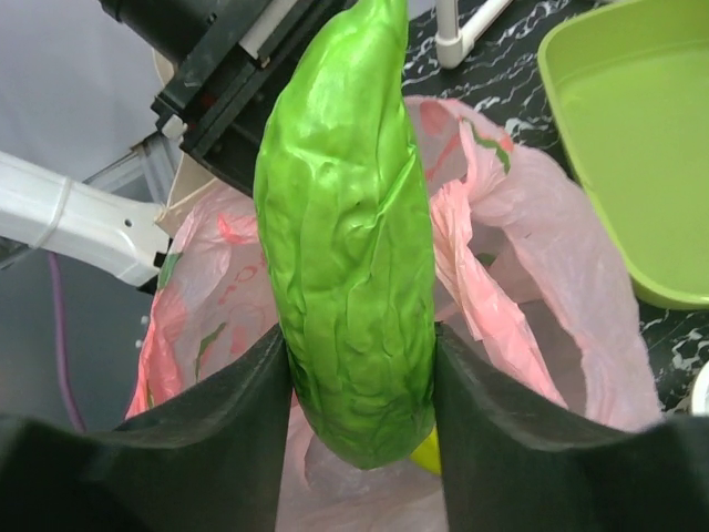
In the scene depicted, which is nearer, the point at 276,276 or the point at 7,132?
the point at 276,276

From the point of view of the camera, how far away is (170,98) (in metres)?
0.186

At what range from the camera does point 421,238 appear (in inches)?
4.31

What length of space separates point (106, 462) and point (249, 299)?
0.228m

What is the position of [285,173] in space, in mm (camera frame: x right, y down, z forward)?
(-14, -18, 96)

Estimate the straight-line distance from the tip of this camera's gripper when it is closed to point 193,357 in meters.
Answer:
0.120

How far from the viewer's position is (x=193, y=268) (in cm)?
23.6

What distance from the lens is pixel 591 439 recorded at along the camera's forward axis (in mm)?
63

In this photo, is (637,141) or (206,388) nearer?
(206,388)

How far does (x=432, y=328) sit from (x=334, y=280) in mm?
34

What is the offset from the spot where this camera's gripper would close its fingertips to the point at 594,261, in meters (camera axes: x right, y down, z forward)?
(0.122, -0.023, 0.096)

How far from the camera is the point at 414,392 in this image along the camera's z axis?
0.413 feet

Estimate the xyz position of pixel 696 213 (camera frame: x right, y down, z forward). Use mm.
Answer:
(348, -54, 473)

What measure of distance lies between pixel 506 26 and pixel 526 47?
51mm

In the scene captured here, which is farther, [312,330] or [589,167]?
[589,167]

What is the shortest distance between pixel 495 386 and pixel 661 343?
1.409 feet

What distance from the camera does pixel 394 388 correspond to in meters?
0.121

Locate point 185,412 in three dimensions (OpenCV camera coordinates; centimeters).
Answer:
(-2.8, 2.4, 7.9)

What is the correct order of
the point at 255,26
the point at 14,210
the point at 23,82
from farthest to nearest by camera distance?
the point at 23,82, the point at 14,210, the point at 255,26

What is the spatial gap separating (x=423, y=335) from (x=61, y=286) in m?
0.664

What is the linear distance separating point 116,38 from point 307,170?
0.636 metres

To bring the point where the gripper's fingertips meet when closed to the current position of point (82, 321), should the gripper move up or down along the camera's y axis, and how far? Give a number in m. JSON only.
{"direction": "down", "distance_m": 0.050}

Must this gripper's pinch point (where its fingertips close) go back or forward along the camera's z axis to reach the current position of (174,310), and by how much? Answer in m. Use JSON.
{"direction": "forward", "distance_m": 0.078}

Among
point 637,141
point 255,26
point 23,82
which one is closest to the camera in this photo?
point 255,26

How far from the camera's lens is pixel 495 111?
0.595 m

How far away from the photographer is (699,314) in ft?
1.429

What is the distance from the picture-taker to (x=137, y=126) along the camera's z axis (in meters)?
0.706
